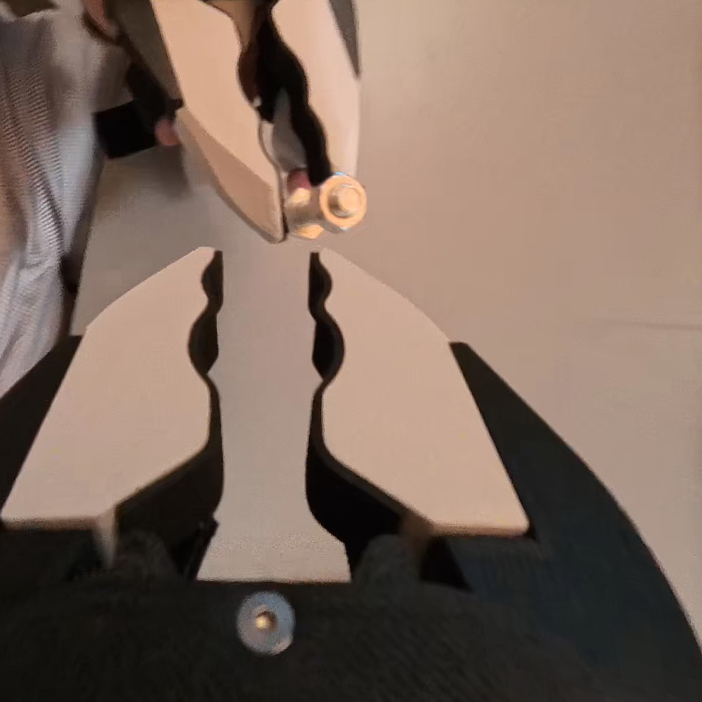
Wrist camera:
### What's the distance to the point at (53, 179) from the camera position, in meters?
~0.308 m.

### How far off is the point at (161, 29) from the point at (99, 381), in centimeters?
~13.4 cm.

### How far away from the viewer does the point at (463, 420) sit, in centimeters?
~8.6 cm.

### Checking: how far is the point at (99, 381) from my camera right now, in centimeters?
~8.0 cm.

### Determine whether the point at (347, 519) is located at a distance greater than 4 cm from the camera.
Yes.

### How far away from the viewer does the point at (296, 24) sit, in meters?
~0.168 m.

